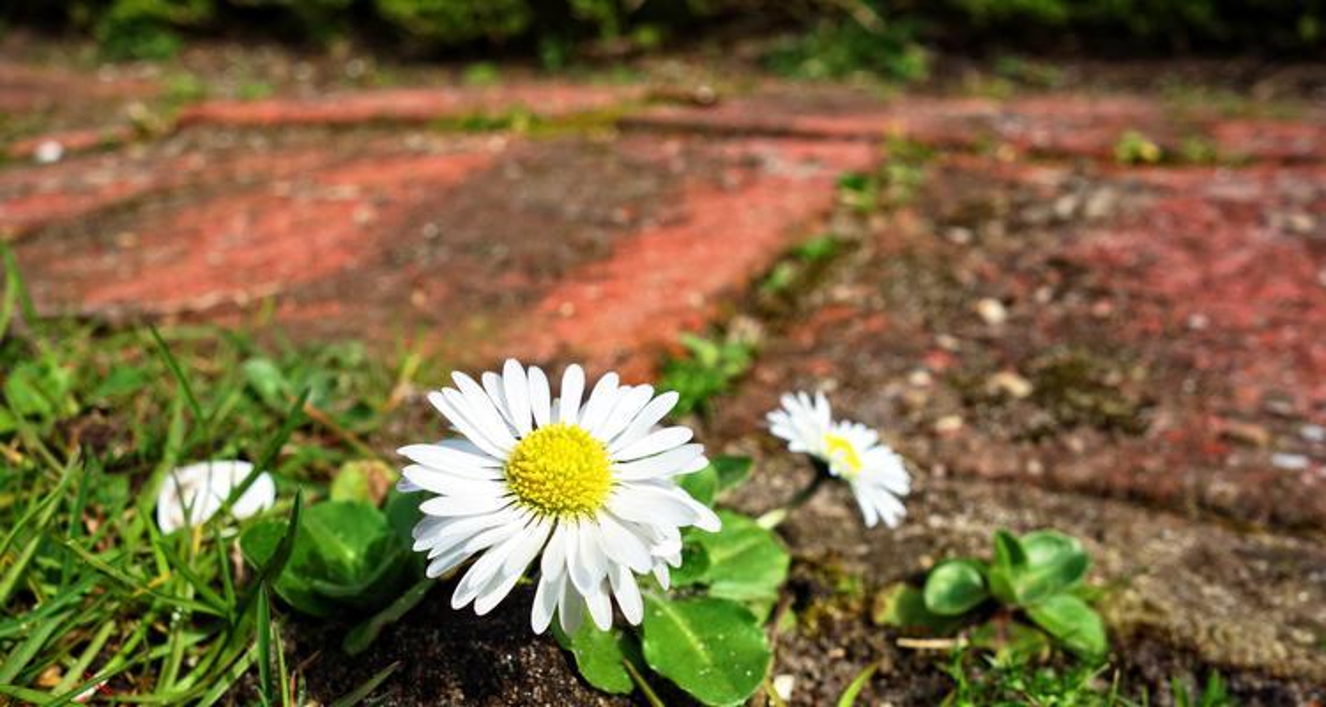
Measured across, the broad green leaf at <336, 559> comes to 1.0 centimeters.
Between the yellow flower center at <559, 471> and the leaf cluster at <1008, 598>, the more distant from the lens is the leaf cluster.
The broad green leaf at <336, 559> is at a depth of 14.6 centimeters.
